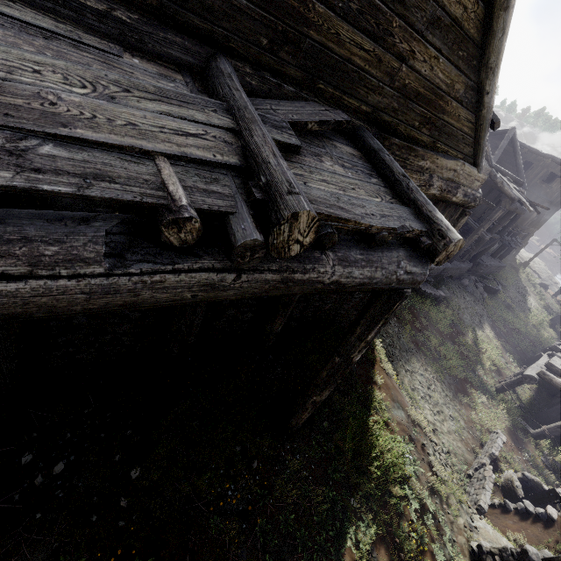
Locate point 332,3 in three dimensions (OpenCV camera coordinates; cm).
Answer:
(56, -297, 301)

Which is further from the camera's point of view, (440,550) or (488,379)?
(488,379)

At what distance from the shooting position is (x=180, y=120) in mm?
2100

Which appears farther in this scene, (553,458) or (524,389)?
(524,389)

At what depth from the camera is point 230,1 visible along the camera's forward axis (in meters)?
2.71

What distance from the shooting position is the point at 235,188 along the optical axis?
6.72 feet

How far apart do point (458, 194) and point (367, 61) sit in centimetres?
416

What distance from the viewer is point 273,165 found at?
7.00 ft

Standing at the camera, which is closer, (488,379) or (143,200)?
(143,200)

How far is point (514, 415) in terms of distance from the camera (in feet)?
44.9

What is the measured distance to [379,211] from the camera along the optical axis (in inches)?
115

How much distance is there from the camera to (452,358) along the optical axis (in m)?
14.0

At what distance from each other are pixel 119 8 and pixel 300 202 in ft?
7.97

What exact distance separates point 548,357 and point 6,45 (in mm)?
24134

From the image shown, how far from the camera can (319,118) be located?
329cm

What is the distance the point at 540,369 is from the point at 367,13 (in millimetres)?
17726

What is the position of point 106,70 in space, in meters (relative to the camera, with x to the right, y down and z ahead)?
(-1.34, -1.62, 2.16)

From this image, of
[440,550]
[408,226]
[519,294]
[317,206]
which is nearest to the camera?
[317,206]

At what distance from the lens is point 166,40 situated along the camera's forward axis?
2660mm

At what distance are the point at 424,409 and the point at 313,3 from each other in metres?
12.8

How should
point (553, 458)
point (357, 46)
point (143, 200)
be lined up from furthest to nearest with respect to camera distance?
point (553, 458) → point (357, 46) → point (143, 200)

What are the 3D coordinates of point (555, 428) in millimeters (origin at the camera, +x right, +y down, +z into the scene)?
(12774, 6866, 13039)

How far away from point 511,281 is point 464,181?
98.5 feet
